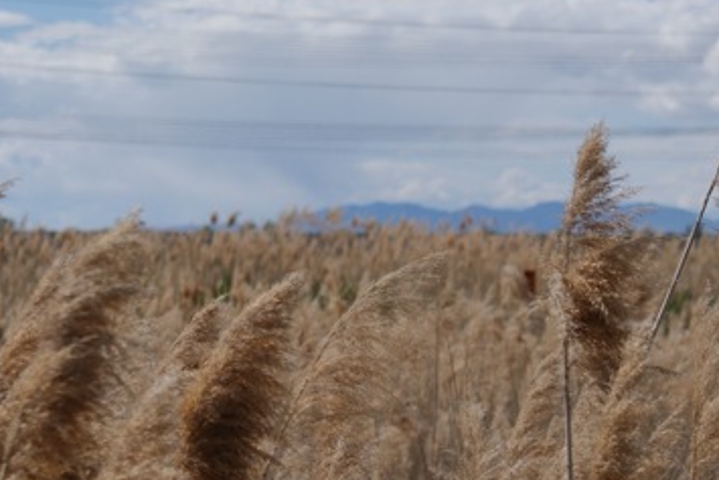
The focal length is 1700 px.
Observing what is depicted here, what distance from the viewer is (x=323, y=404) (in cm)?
413

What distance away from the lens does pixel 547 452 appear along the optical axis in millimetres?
5505

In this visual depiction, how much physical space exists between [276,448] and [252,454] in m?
0.38

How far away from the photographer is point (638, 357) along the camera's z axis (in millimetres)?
4521

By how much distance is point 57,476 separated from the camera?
11.6ft

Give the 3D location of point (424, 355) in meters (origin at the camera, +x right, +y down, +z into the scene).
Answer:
(0.33, 0.59, 8.69)

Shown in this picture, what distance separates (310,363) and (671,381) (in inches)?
176

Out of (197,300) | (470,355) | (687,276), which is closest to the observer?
(470,355)

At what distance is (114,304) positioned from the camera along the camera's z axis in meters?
3.40

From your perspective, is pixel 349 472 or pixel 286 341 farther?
pixel 349 472

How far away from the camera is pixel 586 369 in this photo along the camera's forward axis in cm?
474

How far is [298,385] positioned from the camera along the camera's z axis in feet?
13.7

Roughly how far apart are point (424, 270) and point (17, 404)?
1156 millimetres

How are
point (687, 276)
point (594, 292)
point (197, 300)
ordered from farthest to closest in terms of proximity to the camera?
point (687, 276) > point (197, 300) > point (594, 292)

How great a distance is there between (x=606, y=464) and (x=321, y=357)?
0.80 metres

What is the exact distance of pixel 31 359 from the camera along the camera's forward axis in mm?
3614

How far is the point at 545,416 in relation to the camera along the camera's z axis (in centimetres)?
527

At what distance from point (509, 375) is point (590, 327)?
5.51 meters

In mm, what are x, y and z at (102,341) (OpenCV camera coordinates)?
(-512, 202, 3371)

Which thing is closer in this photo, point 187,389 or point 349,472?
point 187,389

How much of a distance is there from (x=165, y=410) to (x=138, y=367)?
0.57 m

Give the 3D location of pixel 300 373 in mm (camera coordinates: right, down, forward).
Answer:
(-149, 339, 4310)

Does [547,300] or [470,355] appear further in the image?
[470,355]
